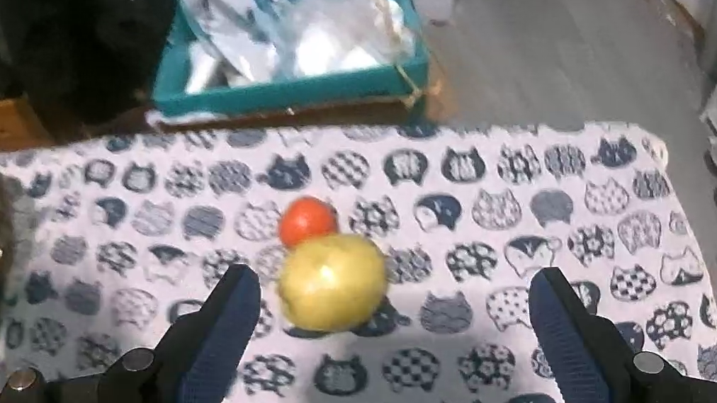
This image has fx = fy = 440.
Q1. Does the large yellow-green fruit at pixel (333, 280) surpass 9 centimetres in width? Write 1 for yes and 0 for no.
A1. 0

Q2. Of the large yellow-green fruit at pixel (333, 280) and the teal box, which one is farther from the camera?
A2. The teal box

